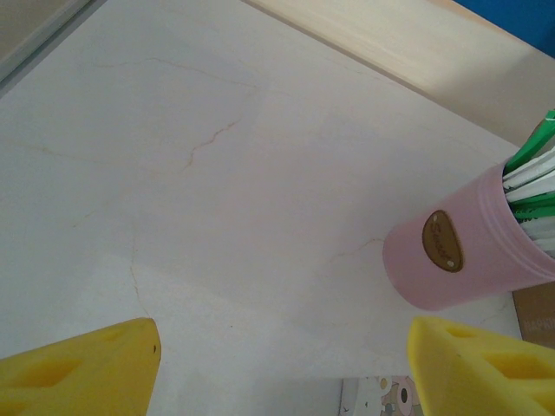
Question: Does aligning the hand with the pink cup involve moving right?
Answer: yes

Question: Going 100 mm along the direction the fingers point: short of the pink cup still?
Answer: yes

